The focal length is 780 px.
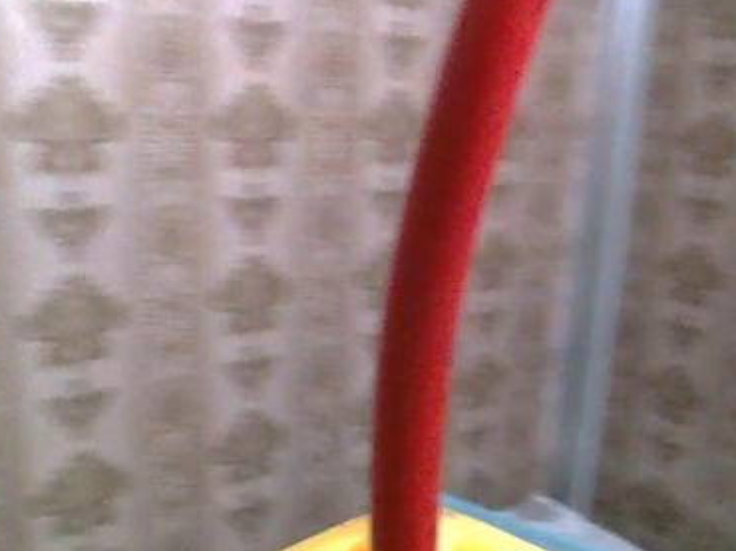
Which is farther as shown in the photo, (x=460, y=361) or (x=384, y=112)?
(x=460, y=361)

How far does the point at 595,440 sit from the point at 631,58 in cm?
44.3

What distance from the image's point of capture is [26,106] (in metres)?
0.499

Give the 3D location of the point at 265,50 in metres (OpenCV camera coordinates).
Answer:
(-0.078, -0.172, 0.593)

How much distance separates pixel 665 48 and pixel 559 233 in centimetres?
22.4

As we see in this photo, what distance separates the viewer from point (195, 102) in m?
0.569

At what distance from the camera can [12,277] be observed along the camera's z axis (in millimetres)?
519

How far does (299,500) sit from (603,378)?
15.63 inches

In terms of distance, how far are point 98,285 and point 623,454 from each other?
630 millimetres

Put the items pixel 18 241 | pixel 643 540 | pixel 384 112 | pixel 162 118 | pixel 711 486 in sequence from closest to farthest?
pixel 18 241
pixel 162 118
pixel 384 112
pixel 711 486
pixel 643 540

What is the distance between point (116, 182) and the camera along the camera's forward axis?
1.792 feet

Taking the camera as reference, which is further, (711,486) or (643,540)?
(643,540)

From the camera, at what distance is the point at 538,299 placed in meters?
0.866

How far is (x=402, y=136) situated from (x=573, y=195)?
26.4 centimetres

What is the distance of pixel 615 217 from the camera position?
854 mm

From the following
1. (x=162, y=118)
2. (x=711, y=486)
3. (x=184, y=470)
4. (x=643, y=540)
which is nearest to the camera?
(x=162, y=118)

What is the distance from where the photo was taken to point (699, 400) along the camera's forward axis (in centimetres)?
81.0

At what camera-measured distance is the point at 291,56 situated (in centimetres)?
60.7

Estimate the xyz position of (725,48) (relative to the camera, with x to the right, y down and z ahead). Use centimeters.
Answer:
(35.1, -22.3, 74.4)

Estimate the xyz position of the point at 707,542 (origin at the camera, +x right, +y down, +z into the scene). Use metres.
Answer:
(0.365, 0.287, 0.821)

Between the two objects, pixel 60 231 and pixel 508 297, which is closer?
pixel 60 231

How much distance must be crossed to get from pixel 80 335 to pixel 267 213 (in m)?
0.170

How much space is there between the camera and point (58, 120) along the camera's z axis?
1.684ft
